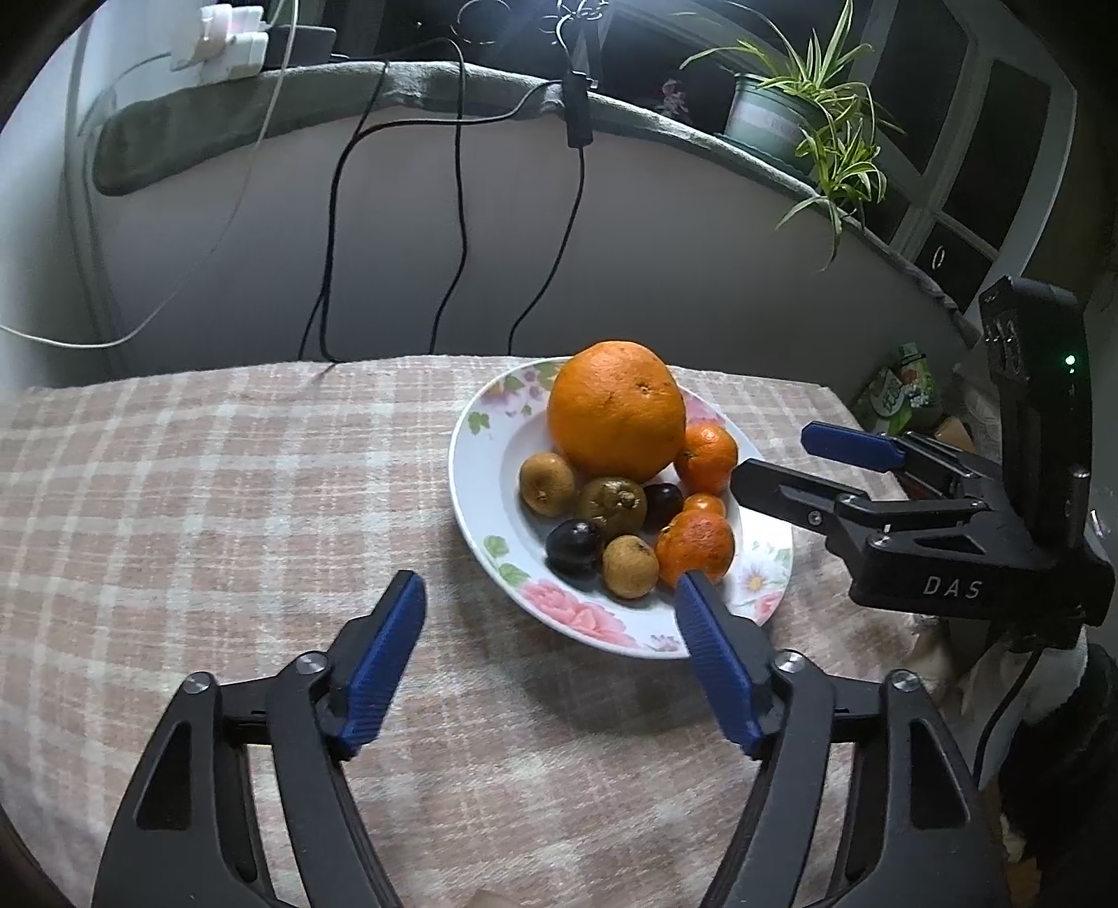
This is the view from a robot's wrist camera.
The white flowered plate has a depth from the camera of 21 centimeters.
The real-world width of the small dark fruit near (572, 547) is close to 2 centimeters.
